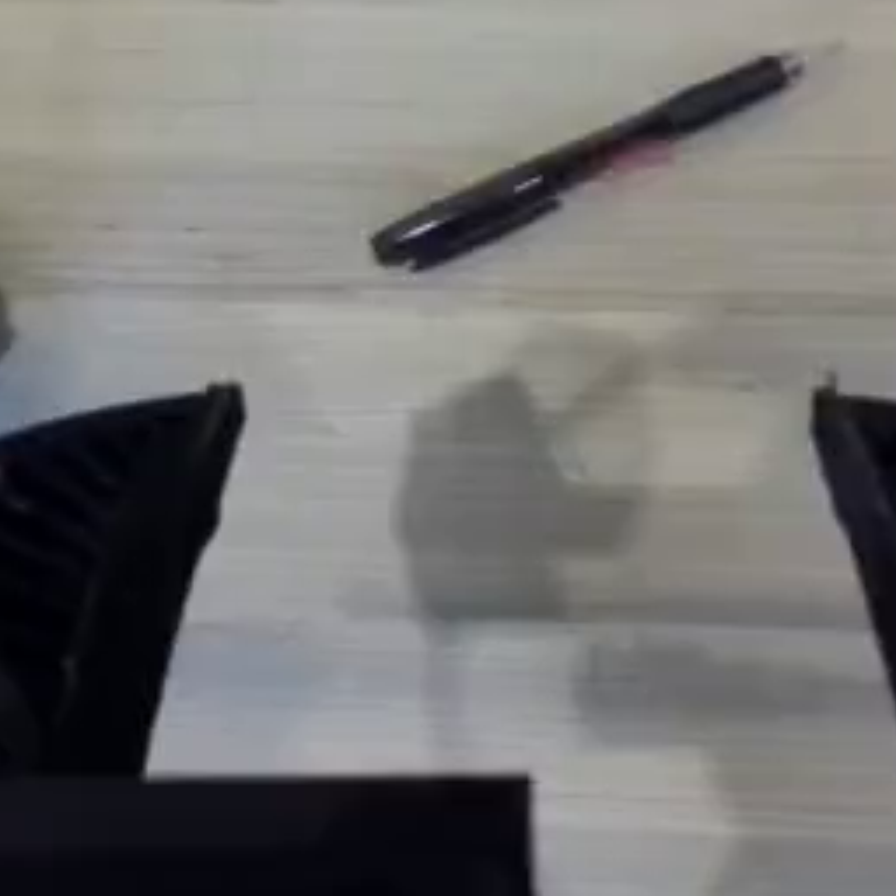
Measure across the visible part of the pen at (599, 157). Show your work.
Actual size ≈ 13.3 cm
Endpoints: (378, 261), (803, 63)
Apparent size = √((803 - 378)² + (261 - 63)²) = 469 px
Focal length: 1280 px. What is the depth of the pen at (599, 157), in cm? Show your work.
Distance from the camera = focal length × actual size / apparent size = 1280 × 13.3 / 469 = 36.3 cm
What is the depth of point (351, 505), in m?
0.373
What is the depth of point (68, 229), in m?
0.387
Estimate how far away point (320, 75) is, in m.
0.384
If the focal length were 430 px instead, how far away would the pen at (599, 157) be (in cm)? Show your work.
Distance from the camera = focal length × actual size / apparent size = 430 × 13.3 / 469 = 12.2 cm
